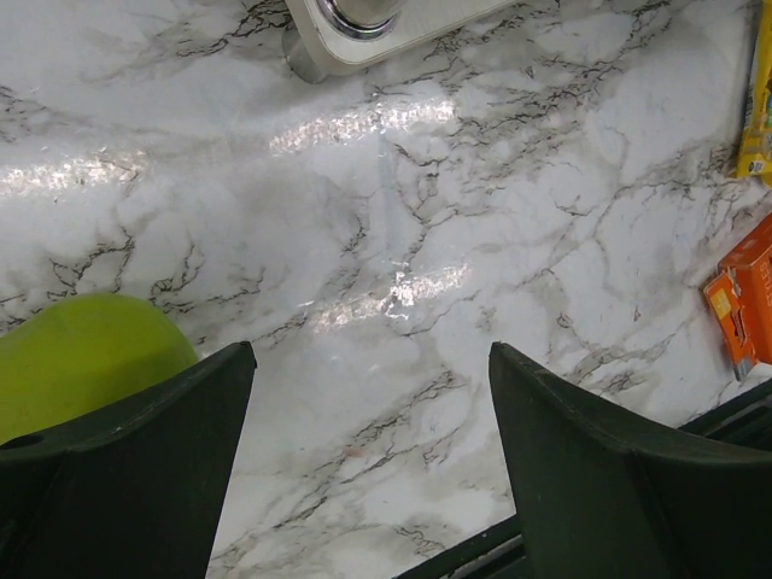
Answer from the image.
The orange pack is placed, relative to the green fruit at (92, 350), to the right in this shot.
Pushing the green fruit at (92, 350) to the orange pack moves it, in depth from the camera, farther
